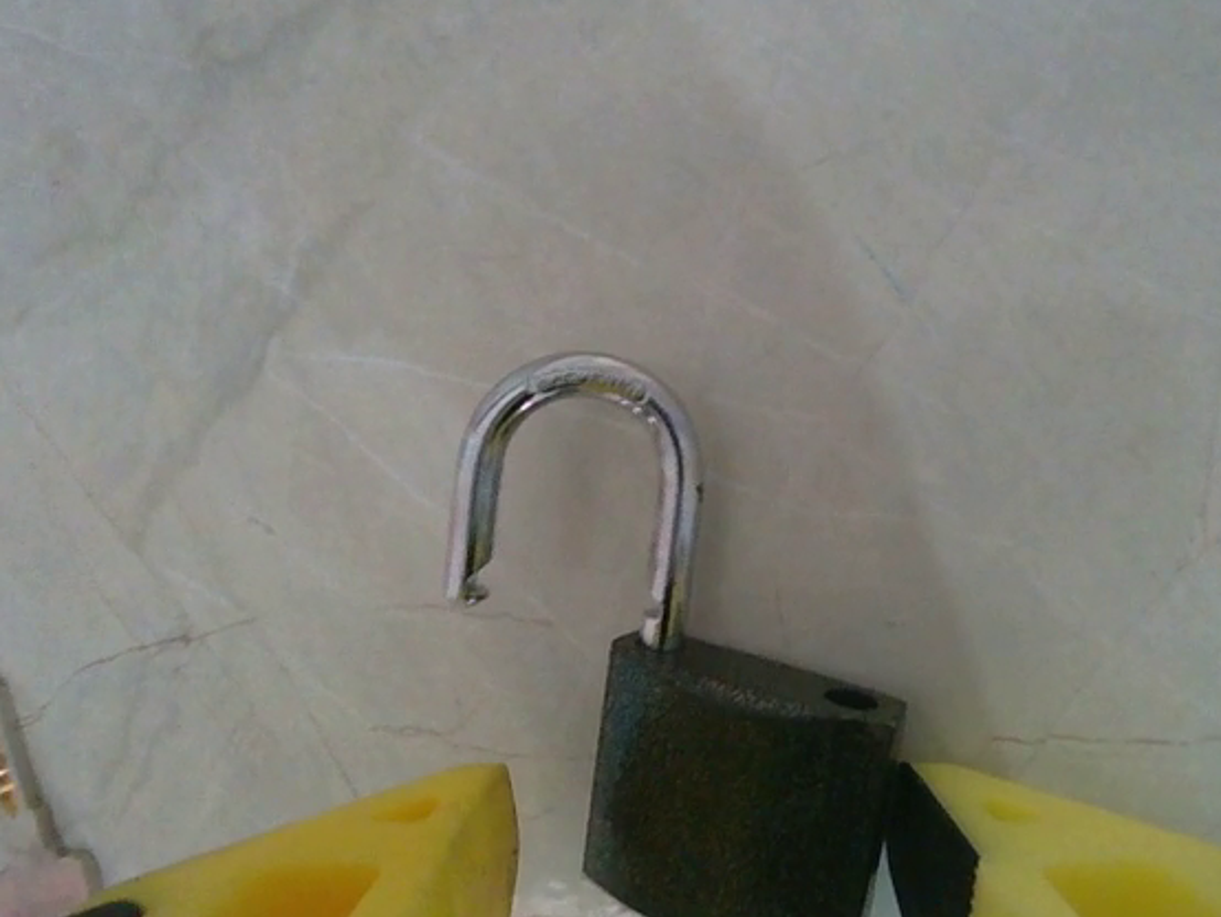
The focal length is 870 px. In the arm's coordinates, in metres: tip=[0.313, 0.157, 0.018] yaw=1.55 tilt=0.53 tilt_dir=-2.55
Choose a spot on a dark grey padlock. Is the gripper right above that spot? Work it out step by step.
Dark grey padlock: at (746, 803)
Where the gripper would land: (708, 810)
Offset right in the picture ~ 0.006 m
Offset up in the picture ~ 0.003 m
Picture right, in the arm's axes = (cos(yaw), sin(yaw)) = (cos(1.55), sin(1.55)) = (0.021, 1.000)
Picture up, in the arm's axes = (-sin(yaw), cos(yaw)) = (-1.000, 0.021)
Move = offset right * picture right + offset up * picture up = 0.006 * (0.021, 1.000) + 0.003 * (-1.000, 0.021) = (-0.003, 0.006) m
Target = tip + move = (0.313, 0.157) + (-0.003, 0.006) = (0.310, 0.163) m
Distance to move = sqrt((-0.003)**2 + 0.006**2) = 0.007 m
Lined up (within 0.02 m)? 0.007 < 0.02, so yes
